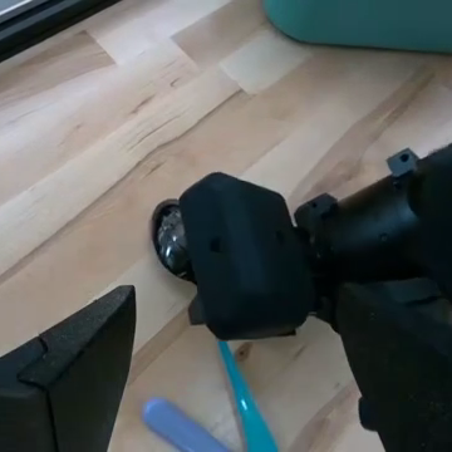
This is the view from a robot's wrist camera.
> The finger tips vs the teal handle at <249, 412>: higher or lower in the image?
The finger tips are higher in the image.
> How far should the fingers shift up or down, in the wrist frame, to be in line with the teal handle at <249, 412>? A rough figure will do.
Target offset 0.14 m down.
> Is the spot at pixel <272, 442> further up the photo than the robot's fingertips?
No.
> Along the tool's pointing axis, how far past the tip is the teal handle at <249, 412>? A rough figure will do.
0.10 m.
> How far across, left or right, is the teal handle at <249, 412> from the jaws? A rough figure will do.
0.02 m to the right, more or less.
